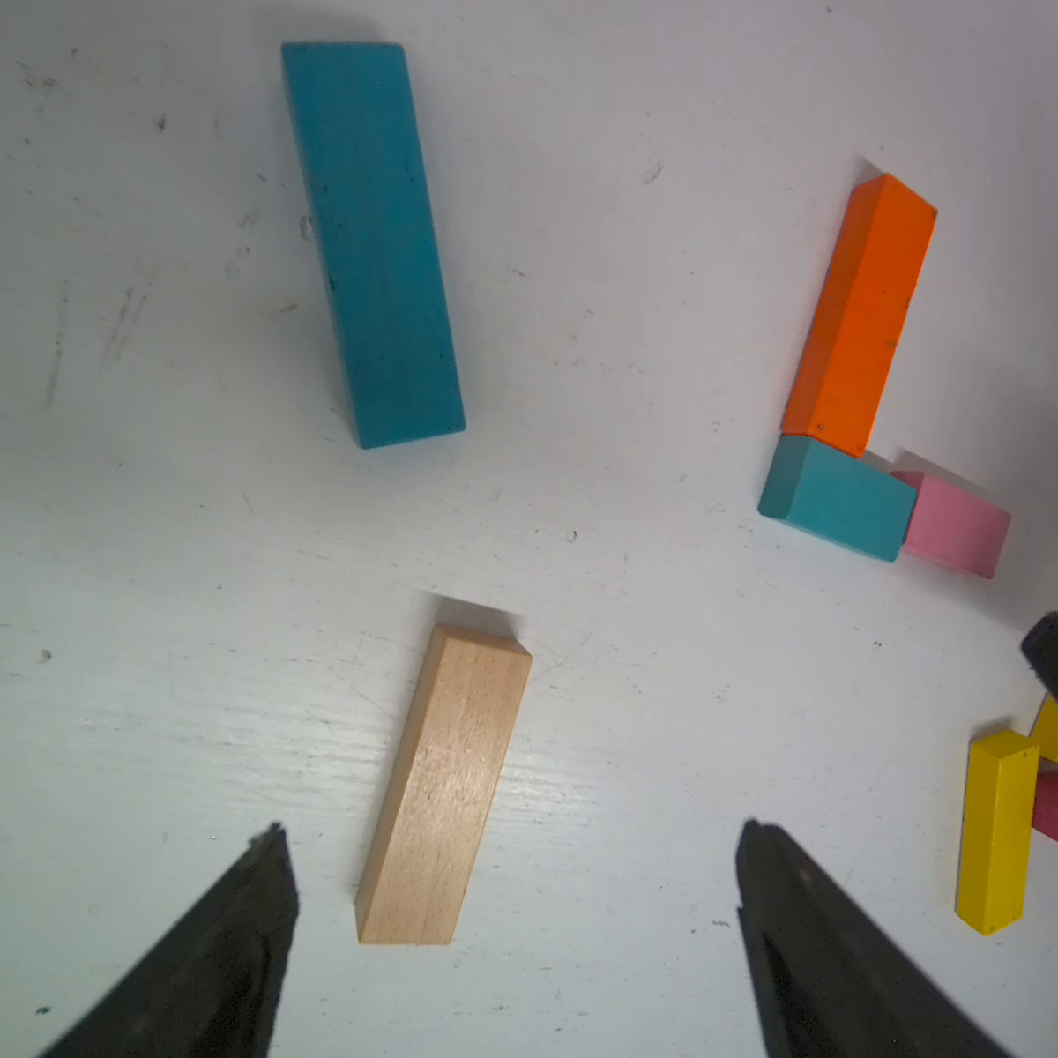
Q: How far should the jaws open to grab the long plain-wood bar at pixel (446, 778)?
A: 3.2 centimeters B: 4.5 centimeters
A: A: 3.2 centimeters
